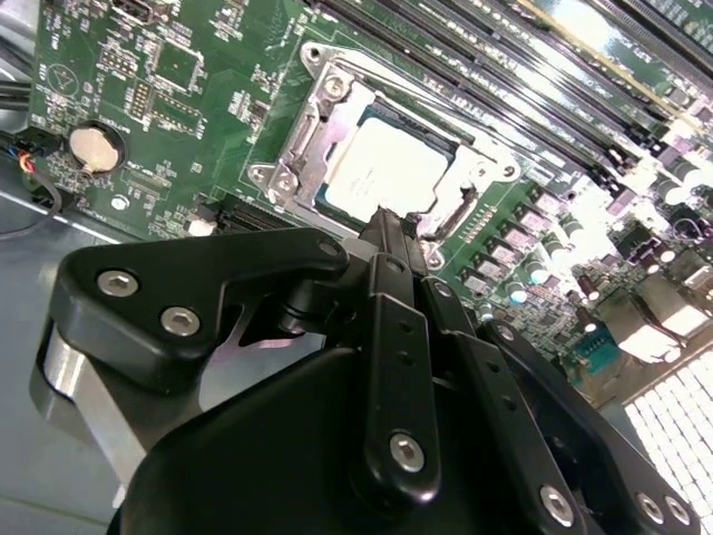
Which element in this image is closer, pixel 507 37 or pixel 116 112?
pixel 507 37

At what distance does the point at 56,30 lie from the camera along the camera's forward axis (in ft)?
0.543

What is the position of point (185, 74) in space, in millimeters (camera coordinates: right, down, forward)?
(-67, -75, 173)

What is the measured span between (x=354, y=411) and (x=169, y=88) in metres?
0.160

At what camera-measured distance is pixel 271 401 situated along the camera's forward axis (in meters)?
0.070

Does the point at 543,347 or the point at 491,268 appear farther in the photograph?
the point at 543,347

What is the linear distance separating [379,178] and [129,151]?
110 millimetres

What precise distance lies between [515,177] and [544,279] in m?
0.054

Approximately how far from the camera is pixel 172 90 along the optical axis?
177 millimetres

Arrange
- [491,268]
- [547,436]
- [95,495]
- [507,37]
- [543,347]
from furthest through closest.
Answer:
[543,347] → [491,268] → [507,37] → [95,495] → [547,436]

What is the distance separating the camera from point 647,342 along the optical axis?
0.206 m

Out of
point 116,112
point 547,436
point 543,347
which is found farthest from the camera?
point 543,347

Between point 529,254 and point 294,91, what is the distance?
0.436 ft

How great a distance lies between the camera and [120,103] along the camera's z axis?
180 millimetres

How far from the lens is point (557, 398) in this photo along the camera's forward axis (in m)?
0.100

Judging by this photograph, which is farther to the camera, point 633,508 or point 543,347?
point 543,347

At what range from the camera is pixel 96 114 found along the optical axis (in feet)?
0.603

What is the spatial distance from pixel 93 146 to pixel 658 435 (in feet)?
0.929

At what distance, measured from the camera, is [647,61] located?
16.1 centimetres

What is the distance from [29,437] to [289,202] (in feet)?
0.415

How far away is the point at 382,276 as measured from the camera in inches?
4.46

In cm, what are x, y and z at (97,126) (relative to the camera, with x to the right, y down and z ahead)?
(-10.8, -5.8, 18.3)

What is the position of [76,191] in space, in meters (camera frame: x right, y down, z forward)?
(-0.131, -0.035, 0.206)
